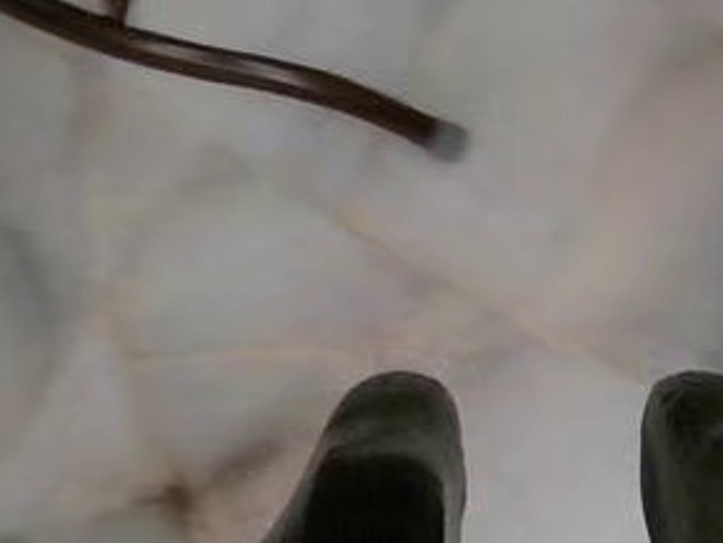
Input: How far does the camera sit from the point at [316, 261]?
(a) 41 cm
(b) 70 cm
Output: (b)
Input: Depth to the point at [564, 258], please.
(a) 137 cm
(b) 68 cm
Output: (b)
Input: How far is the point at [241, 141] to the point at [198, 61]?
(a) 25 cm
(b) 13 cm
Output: (b)
